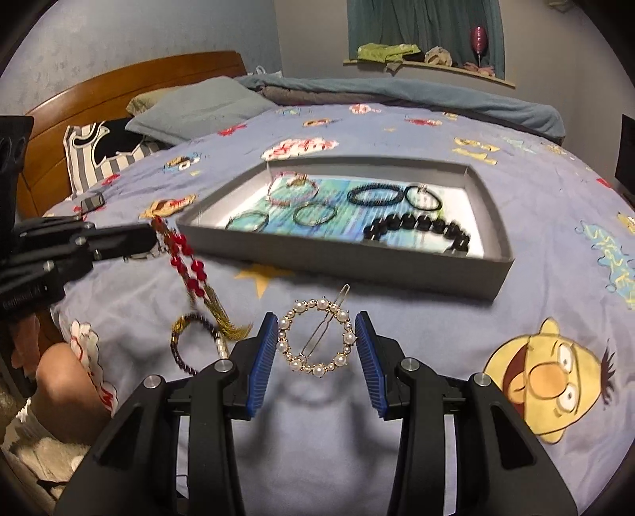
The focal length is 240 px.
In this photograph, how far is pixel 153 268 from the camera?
0.224m

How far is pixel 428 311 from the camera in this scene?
0.475ft

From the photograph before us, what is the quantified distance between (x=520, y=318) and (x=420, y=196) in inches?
6.98

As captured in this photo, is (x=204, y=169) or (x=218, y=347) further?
(x=204, y=169)

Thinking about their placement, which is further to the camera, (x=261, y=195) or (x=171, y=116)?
(x=171, y=116)

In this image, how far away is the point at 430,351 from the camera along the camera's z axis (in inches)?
5.10

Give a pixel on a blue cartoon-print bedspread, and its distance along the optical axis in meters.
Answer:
(436, 331), 0.136 meters

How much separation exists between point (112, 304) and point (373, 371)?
0.907ft

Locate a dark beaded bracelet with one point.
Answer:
(190, 342)

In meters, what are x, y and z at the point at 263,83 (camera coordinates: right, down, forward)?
(-0.295, -1.036, 1.130)

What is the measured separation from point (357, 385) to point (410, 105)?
1.216m

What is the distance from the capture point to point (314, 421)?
124mm

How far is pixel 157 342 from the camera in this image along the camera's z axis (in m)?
0.176

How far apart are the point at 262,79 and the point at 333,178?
1297mm

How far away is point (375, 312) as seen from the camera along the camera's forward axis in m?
0.156

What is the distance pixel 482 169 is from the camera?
32.1cm

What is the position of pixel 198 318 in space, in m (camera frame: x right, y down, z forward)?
(-0.098, 0.049, 0.186)

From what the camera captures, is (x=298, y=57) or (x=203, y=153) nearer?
(x=203, y=153)

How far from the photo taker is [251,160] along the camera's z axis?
0.458 meters

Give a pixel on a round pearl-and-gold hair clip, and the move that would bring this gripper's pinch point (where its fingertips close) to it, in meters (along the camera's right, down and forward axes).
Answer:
[317,336], offset (0.001, 0.014, 0.029)
